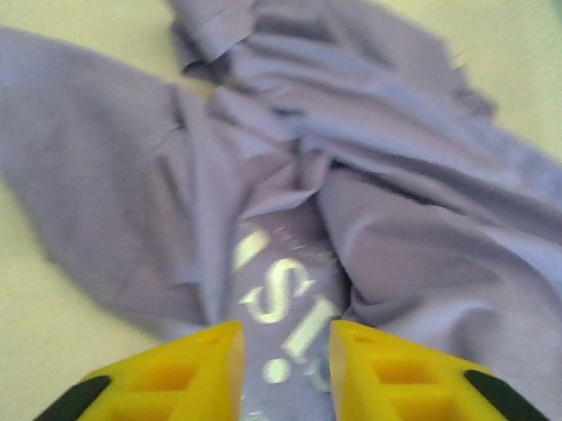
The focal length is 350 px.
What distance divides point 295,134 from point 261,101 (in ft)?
0.090

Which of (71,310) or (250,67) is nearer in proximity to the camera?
(71,310)

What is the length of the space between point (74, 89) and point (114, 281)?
120mm

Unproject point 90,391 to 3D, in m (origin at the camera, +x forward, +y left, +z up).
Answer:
(0.061, 0.034, -0.032)

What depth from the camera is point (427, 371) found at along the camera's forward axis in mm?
67

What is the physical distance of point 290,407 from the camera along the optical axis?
16.6 cm

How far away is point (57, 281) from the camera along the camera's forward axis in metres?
0.172

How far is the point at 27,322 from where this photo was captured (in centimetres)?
16.3

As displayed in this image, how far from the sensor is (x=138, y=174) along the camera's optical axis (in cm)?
20.3

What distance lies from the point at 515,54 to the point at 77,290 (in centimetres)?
47.1

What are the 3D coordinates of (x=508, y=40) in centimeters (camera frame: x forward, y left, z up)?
(38.7, -25.8, 19.2)

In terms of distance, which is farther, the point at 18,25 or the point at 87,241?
the point at 18,25

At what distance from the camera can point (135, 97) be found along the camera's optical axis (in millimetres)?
218

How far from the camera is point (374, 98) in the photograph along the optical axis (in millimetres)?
200

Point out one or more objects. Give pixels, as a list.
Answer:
- t-shirt [369, 175]

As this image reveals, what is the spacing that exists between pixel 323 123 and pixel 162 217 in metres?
0.104

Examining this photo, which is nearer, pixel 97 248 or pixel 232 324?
pixel 232 324

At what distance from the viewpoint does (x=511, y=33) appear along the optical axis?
15.52 inches
